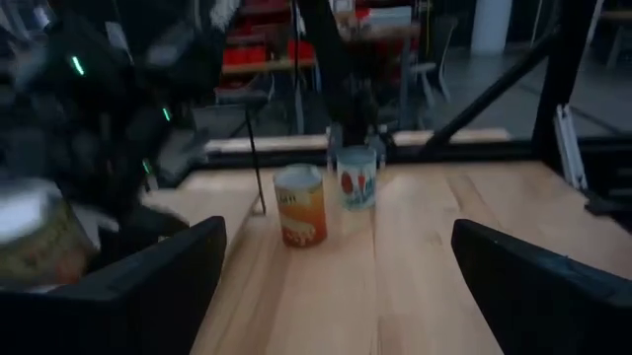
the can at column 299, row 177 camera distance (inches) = 17
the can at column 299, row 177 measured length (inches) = 5
